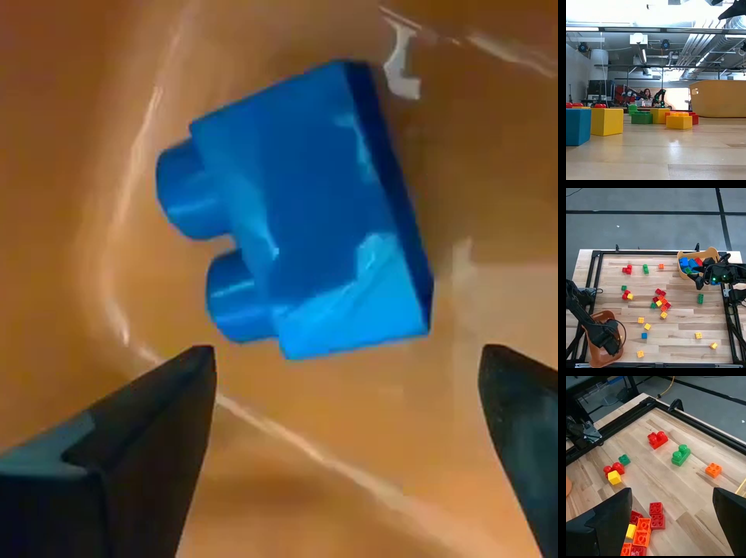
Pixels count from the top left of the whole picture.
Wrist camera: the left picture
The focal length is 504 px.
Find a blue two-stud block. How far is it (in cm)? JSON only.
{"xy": [304, 202], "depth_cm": 11.9}
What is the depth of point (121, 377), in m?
0.191
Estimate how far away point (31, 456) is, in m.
0.060
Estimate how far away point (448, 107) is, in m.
0.131
